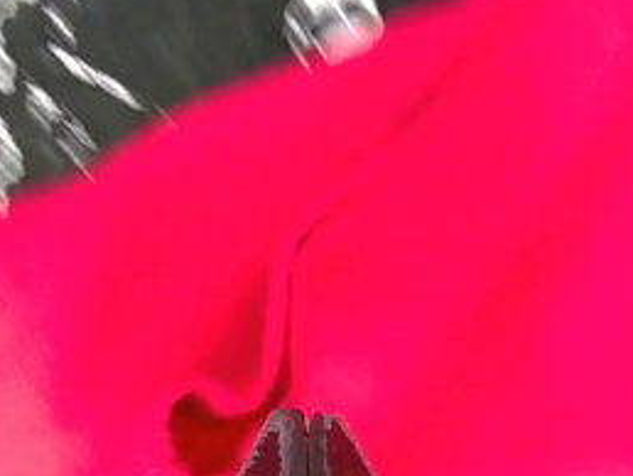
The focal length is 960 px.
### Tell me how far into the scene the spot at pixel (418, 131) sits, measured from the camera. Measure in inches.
7.2in.

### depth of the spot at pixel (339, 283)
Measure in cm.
18.4cm.

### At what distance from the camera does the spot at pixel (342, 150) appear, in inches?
7.4in.

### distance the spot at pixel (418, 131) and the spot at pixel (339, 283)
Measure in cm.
3.2cm.

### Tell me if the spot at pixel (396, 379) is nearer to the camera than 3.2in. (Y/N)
N.

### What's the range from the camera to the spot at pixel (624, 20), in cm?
17.2cm.

